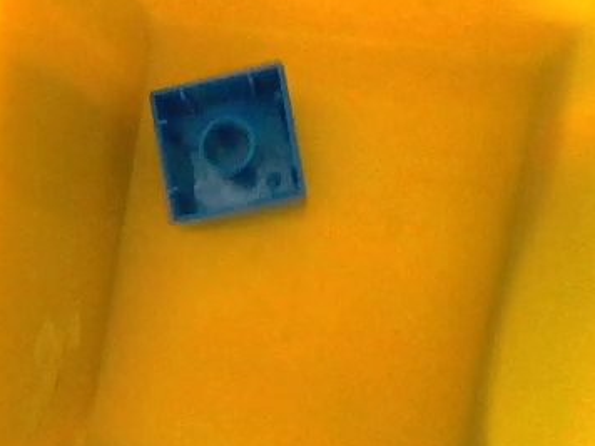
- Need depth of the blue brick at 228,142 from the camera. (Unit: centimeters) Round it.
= 15
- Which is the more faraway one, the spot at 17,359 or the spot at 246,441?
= spot at 246,441
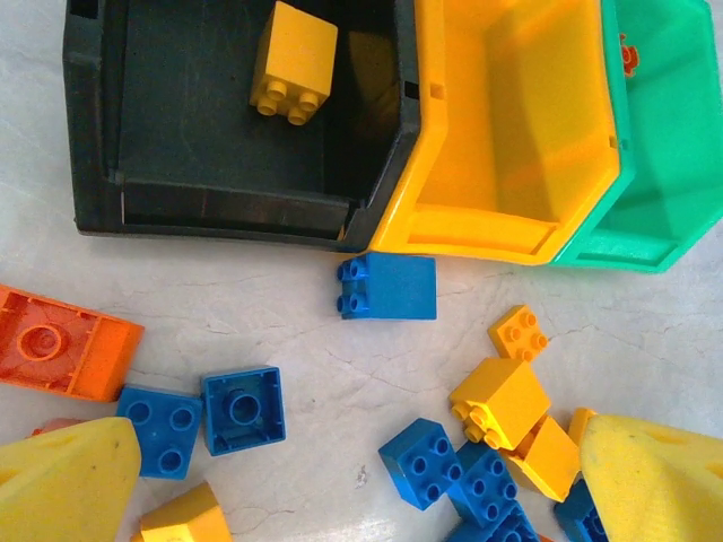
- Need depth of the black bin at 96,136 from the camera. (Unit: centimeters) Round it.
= 14
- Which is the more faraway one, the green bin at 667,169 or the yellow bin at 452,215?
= green bin
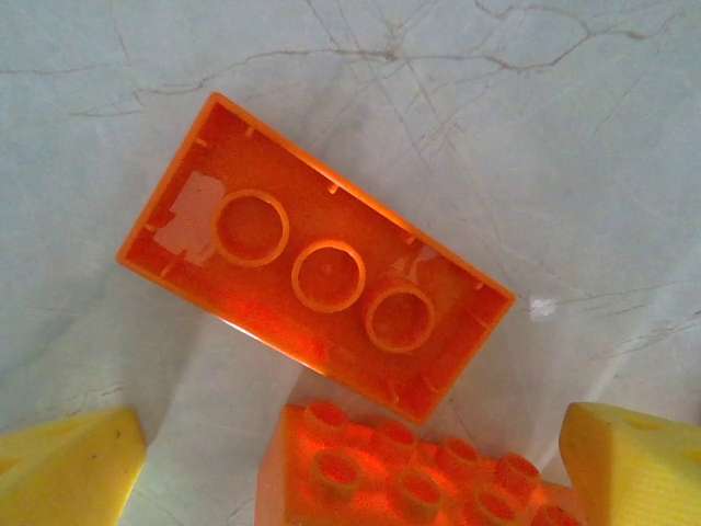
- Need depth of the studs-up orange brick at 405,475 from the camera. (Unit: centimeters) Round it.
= 8
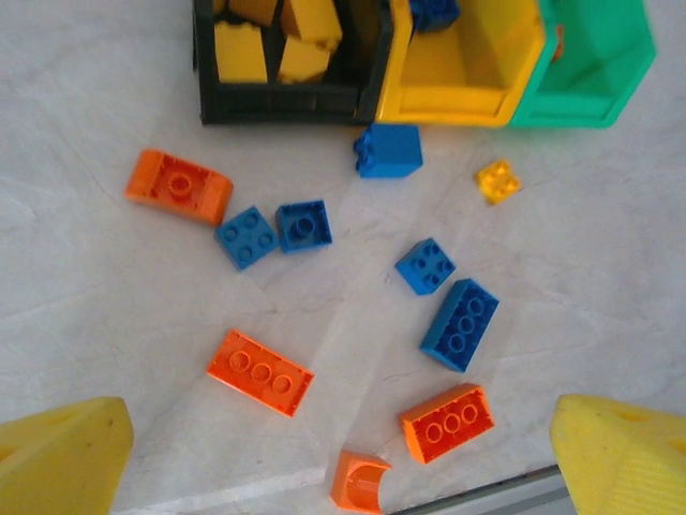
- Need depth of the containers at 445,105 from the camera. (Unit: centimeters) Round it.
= 31
